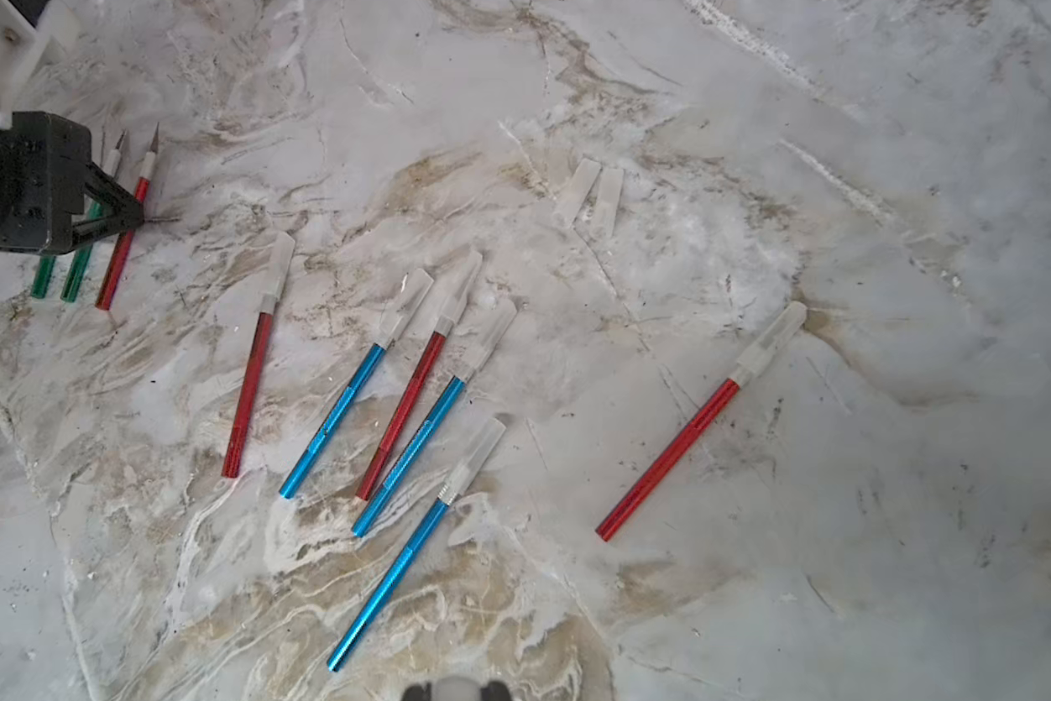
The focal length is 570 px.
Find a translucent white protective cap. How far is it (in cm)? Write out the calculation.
Pixel: (415, 286)
Opposite edges: (379, 346), (424, 270)
Size in pixels = √((424 − 379)² + (346 − 270)²) = 88 px
Physical size ≈ 4.8 cm
Distance = focal length × physical size / size in pixels = 570 × 4.8 / 88 = 31.1 cm
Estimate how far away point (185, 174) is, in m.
0.40
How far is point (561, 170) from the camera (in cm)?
33.3
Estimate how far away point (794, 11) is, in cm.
32.7
